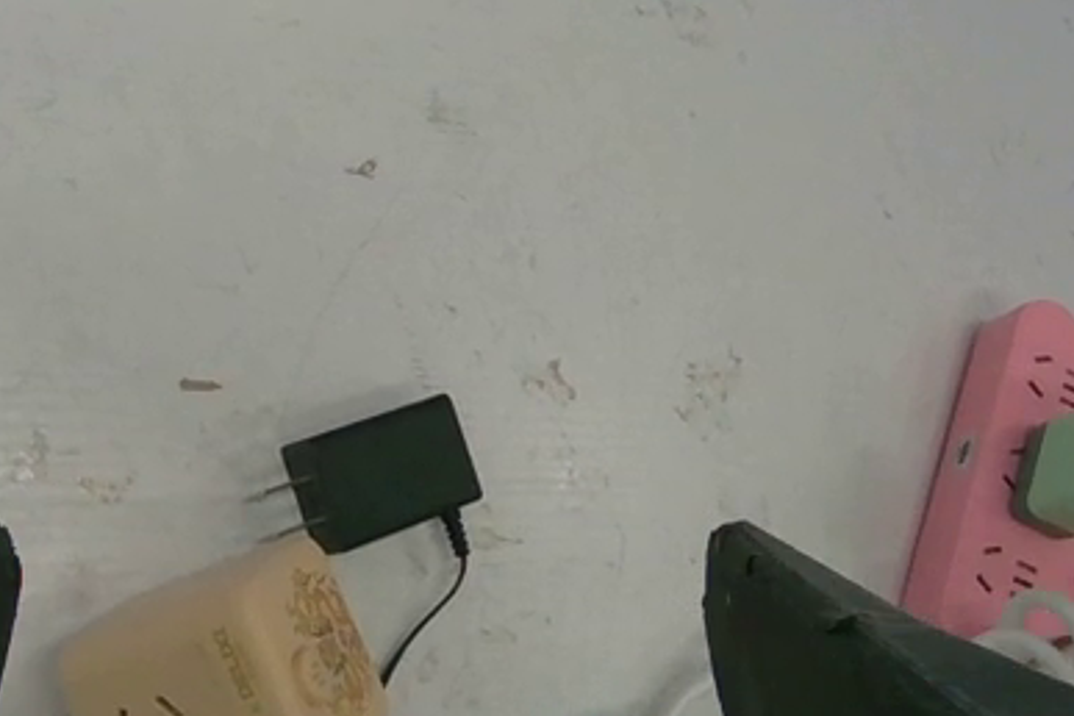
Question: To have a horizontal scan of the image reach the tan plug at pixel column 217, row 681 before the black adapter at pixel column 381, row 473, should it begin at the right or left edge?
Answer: Left

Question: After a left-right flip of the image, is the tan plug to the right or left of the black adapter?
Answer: Right

